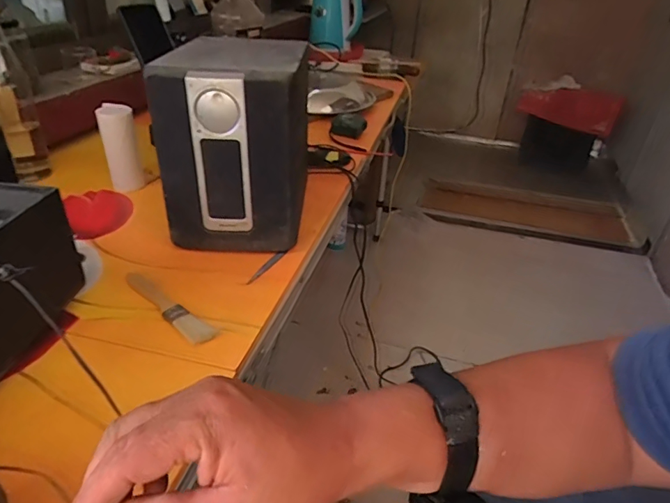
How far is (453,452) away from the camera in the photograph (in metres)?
0.273

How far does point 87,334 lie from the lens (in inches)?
18.67

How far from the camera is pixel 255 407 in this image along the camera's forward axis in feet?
0.769

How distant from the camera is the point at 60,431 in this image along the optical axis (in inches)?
15.18

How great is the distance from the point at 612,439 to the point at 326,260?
115.4 cm

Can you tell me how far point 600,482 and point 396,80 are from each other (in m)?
1.267

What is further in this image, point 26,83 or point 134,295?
point 26,83

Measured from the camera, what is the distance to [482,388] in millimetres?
295

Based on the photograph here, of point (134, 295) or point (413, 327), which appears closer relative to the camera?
point (134, 295)

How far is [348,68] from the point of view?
5.317 feet

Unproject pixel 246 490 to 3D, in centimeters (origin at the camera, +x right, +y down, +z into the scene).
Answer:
(-4.1, 10.9, 21.9)

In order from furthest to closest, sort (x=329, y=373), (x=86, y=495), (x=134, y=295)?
(x=329, y=373), (x=134, y=295), (x=86, y=495)

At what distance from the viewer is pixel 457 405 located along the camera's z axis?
0.912 feet

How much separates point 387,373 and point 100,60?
0.926 m

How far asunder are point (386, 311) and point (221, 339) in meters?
1.211

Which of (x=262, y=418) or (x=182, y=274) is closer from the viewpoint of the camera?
(x=262, y=418)

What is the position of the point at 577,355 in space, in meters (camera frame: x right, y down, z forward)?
(0.163, 0.070, 0.321)

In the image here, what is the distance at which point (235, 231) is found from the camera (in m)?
0.602

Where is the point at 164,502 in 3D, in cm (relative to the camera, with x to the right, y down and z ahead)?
(-7.9, 11.6, 22.0)

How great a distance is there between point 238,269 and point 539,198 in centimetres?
158.4

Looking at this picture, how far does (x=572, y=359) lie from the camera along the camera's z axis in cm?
32.0

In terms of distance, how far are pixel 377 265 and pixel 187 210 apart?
44.61 inches

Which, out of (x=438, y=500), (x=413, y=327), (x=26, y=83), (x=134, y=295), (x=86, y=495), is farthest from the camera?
(x=413, y=327)
